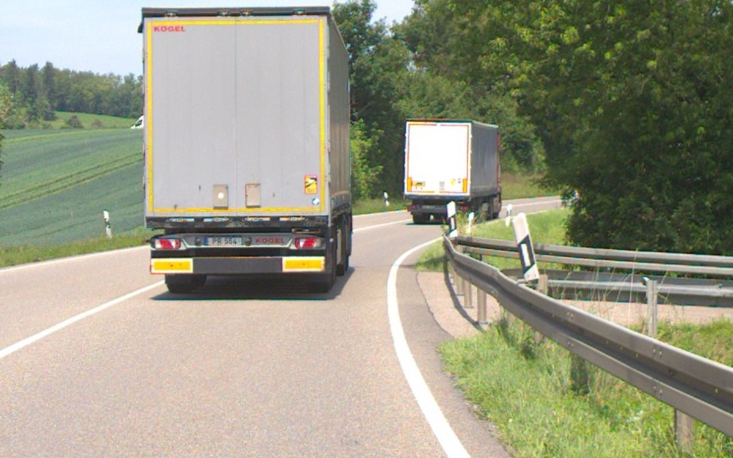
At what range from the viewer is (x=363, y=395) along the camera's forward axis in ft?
66.2

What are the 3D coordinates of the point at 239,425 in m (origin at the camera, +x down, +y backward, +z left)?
(1.27, -17.68, 0.83)

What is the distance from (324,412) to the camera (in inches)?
741

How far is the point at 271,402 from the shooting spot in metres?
19.6

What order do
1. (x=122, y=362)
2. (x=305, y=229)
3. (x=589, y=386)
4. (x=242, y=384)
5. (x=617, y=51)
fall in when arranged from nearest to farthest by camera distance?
(x=589, y=386)
(x=242, y=384)
(x=122, y=362)
(x=305, y=229)
(x=617, y=51)

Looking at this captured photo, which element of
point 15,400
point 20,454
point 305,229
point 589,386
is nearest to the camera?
point 20,454

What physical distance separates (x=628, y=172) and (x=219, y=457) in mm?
35194

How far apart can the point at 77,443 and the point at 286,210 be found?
19908mm

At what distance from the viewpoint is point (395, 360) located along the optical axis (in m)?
24.5

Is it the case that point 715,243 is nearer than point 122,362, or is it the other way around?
point 122,362

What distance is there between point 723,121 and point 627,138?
1.92 m

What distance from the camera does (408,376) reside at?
881 inches

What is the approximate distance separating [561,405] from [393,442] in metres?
1.44

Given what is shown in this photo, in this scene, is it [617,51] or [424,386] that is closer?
[424,386]

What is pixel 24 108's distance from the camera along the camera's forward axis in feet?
253

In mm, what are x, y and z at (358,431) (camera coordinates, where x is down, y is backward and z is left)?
(1287, -17398, 48)

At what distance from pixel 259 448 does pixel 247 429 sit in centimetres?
116

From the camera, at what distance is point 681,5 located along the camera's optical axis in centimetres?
4844

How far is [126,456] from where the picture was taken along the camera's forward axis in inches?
611

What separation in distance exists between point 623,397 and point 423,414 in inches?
58.2

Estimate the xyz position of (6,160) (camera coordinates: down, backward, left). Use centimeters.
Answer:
(-194, -7669, 1021)

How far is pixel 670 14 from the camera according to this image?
157 feet

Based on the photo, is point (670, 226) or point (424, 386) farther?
point (670, 226)
